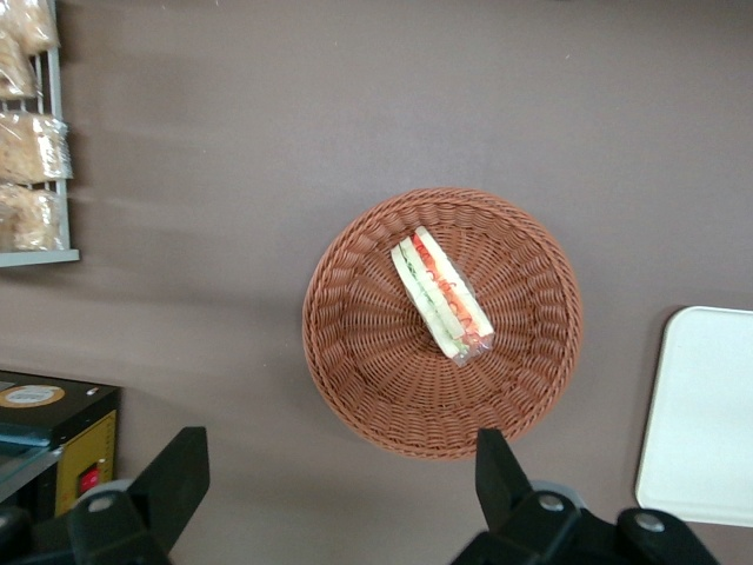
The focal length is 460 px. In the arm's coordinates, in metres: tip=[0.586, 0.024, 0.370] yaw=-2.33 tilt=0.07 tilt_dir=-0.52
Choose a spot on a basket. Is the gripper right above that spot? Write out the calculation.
Basket: at (380, 370)
Where the gripper would land: (372, 302)
Error right in the picture ≈ 0.007 m
Error up in the picture ≈ -0.080 m
Picture right, in the arm's axes = (cos(yaw), sin(yaw)) = (cos(-2.33), sin(-2.33)) = (-0.688, -0.725)
Picture up, in the arm's axes = (-sin(yaw), cos(yaw)) = (0.725, -0.688)
Move = error right × picture right + error up × picture up = 0.007 × (-0.688, -0.725) + (-0.080) × (0.725, -0.688) = (-0.063, 0.050) m
Target = tip + move = (0.586, 0.024) + (-0.063, 0.050) = (0.523, 0.074) m
Length of the move = √((-0.063)² + 0.050²) = 0.080 m
Lined up (within 0.02 m)? 0.080 ≥ 0.02, so no
